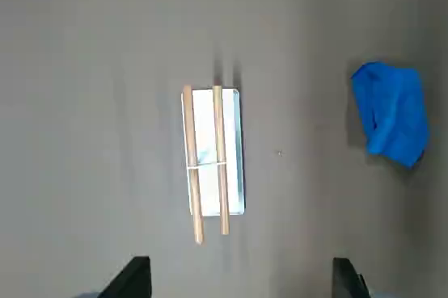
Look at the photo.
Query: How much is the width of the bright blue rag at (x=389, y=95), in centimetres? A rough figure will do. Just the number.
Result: 12
